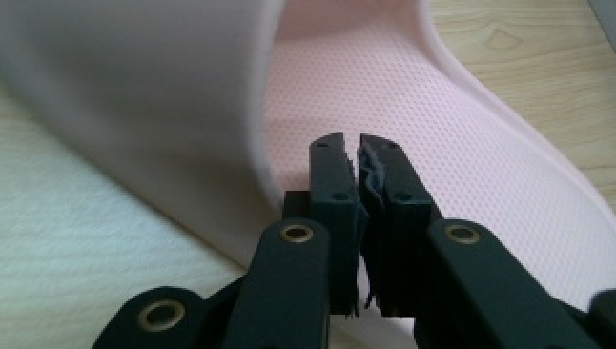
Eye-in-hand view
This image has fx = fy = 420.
the slipper located at column 479, row 155 minus the spot at pixel column 119, row 75 depth ... 5 cm
lens-to-spot at pixel column 214, row 313 distance ... 6 cm
the spot at pixel column 33, row 208 z-depth ... 12 cm
the spot at pixel column 300, row 54 or the spot at pixel column 275, row 239 nearer camera ... the spot at pixel column 275, row 239
the spot at pixel column 187, row 189 depth (from camera) ... 12 cm
the spot at pixel column 277, row 71 distance from lens ... 14 cm
true distance the slipper located at column 479, row 155 to the spot at pixel column 275, row 239 ... 11 cm
